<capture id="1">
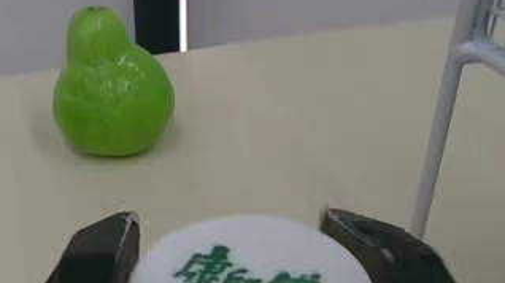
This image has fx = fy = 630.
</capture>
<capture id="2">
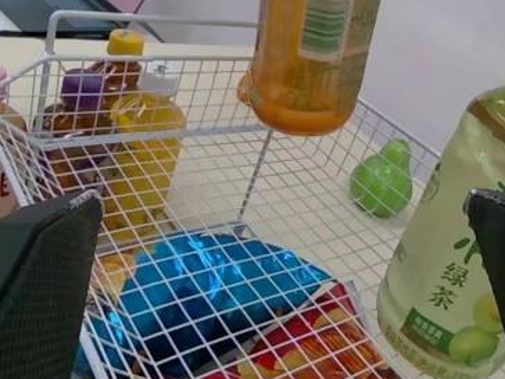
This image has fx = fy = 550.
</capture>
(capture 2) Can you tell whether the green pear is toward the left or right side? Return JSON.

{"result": "right"}

